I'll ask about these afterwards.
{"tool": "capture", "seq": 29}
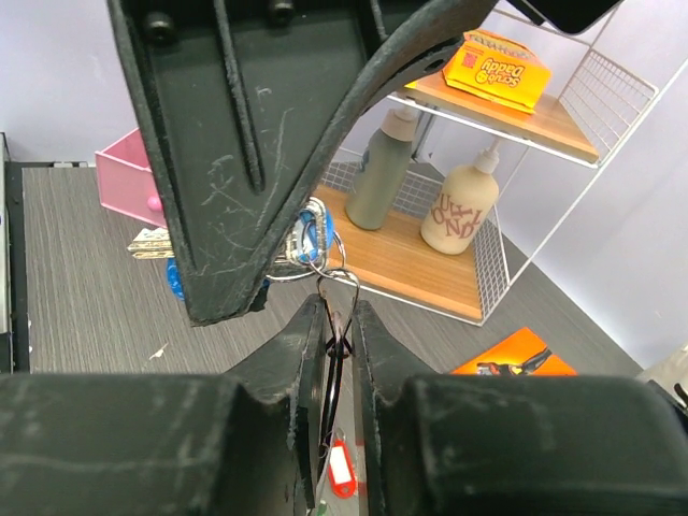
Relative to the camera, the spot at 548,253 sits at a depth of 71 cm.
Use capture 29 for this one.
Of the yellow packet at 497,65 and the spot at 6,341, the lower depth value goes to the spot at 6,341.
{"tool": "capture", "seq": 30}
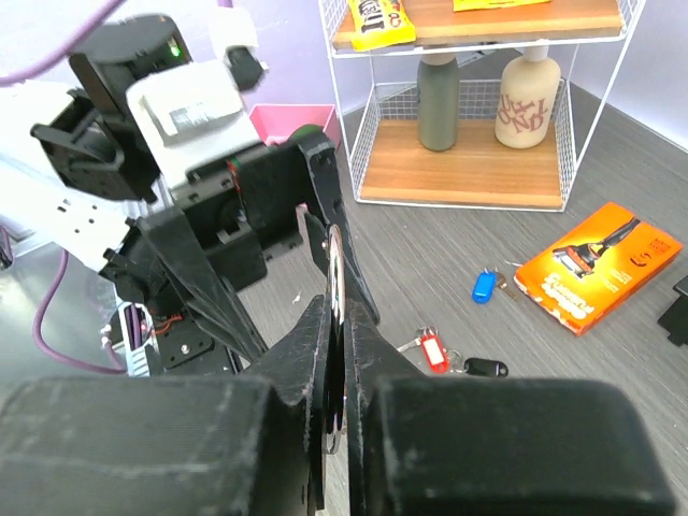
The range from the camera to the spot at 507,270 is 55 cm.
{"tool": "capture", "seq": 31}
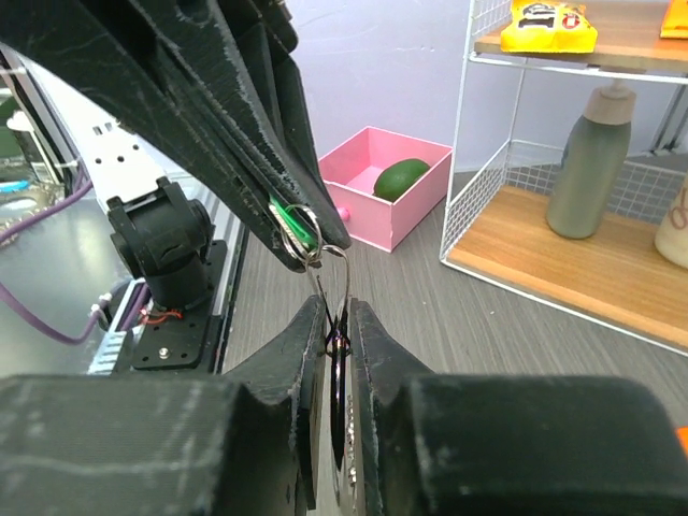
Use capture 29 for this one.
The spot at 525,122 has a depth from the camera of 42 cm.
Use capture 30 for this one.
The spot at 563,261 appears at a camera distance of 52 cm.
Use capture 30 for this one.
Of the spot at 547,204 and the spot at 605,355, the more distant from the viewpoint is the spot at 547,204.
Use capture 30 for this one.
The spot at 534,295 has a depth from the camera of 50 cm.
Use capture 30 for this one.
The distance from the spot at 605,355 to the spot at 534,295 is 10 cm.
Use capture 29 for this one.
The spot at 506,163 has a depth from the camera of 71 cm.
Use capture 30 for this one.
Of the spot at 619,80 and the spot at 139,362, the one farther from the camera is the spot at 619,80.
